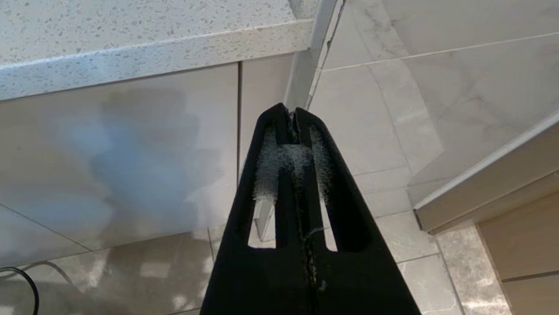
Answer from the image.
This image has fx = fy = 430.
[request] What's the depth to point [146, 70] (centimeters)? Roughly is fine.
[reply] 32 centimeters
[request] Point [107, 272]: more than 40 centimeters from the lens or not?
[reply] Yes
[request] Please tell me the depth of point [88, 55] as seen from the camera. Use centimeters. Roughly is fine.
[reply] 29 centimeters
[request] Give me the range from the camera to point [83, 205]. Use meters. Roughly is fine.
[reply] 0.64 meters
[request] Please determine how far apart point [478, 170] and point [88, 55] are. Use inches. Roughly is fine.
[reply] 27 inches
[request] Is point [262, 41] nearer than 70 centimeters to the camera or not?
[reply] Yes
